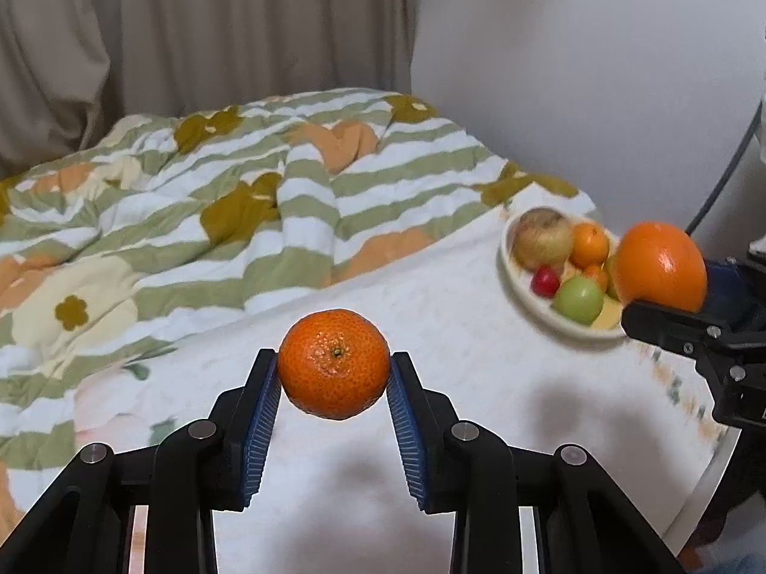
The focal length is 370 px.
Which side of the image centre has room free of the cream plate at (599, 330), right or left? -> left
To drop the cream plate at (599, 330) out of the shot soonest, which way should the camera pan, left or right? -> left
